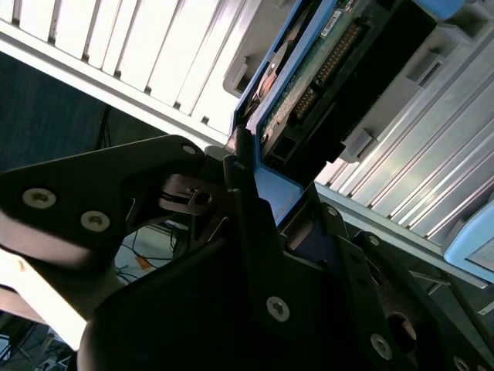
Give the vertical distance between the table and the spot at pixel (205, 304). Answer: 33.9 cm
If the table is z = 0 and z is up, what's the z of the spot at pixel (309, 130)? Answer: 25.9 cm
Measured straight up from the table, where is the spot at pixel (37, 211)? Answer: 33.1 cm
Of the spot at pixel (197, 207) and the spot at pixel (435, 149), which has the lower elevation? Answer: The spot at pixel (435, 149)
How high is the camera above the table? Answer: 38.2 cm
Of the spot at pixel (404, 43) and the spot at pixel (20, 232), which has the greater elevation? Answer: The spot at pixel (20, 232)
